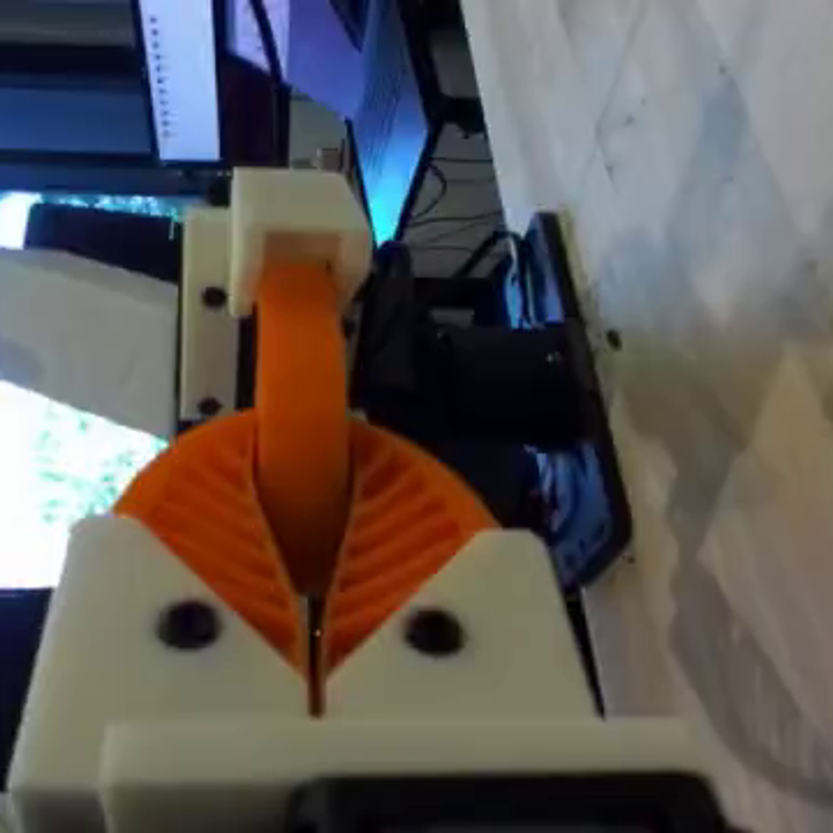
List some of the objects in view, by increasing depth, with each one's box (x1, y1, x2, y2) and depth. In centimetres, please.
1. computer monitor: [347, 0, 442, 245], 95.9 cm
2. computer monitor: [134, 0, 287, 167], 200.7 cm

